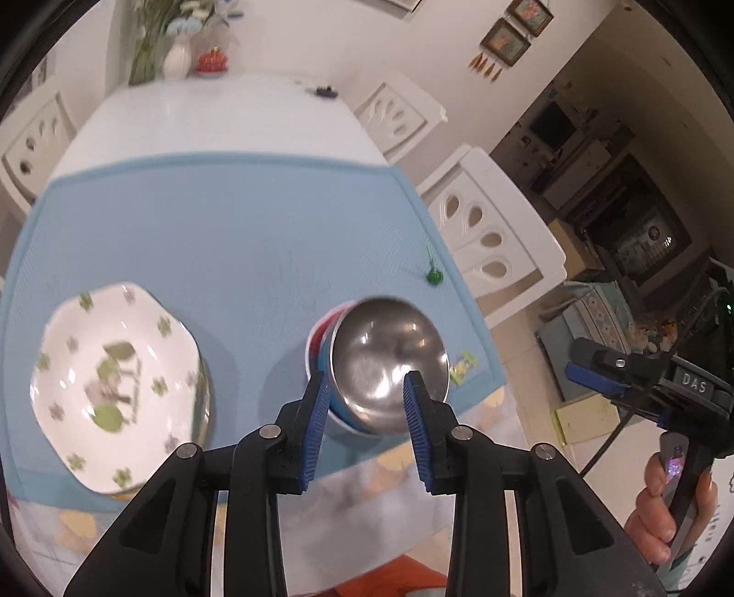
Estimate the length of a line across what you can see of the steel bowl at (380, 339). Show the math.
Actual size ≈ 11.2 cm
Opposite edges: (366, 299), (403, 432)
Apparent size = √((403 − 366)² + (432 − 299)²) = 138 px
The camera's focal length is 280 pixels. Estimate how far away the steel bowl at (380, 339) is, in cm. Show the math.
Distance = focal length × actual size / apparent size = 280 × 11.2 / 138 = 22.7 cm
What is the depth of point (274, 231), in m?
0.362
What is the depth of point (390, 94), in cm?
72.0
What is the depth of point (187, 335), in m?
0.210
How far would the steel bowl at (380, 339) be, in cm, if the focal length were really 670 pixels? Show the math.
Distance = focal length × actual size / apparent size = 670 × 11.2 / 138 = 54.4 cm
